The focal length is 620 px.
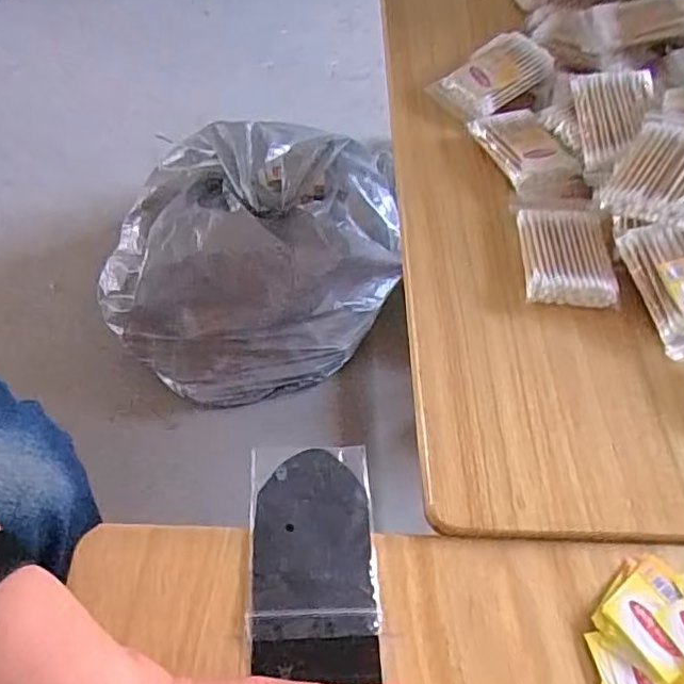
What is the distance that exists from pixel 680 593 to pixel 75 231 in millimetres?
1016

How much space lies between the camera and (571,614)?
30.3 cm

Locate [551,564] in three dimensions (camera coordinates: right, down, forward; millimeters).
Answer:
(106, 113, 318)

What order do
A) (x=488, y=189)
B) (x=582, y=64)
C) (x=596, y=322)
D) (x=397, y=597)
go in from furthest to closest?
1. (x=582, y=64)
2. (x=488, y=189)
3. (x=596, y=322)
4. (x=397, y=597)

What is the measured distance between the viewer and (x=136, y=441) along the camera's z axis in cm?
91.8

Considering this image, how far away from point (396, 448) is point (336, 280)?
26.4cm

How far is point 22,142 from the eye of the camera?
1.24 meters

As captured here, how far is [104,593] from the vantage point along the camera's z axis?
293 millimetres

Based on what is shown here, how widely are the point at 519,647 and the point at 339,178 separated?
2.566 ft

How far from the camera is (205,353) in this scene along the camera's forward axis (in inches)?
35.51

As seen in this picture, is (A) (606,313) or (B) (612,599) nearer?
(B) (612,599)

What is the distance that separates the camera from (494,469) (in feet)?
1.11

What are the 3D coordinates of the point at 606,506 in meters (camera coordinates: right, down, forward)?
(0.139, 0.087, 0.331)

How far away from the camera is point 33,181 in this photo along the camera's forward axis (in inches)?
46.21

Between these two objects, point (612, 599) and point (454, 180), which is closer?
point (612, 599)

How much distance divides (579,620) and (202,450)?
2.303 ft

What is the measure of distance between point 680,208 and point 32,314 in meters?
0.98

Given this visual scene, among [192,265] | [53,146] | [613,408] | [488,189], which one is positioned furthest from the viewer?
[53,146]

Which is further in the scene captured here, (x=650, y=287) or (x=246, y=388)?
(x=246, y=388)

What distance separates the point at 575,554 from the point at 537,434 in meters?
0.07

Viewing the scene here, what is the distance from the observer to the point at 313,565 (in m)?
0.30

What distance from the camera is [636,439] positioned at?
35.6cm

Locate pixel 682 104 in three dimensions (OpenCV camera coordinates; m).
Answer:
(0.239, -0.166, 0.460)
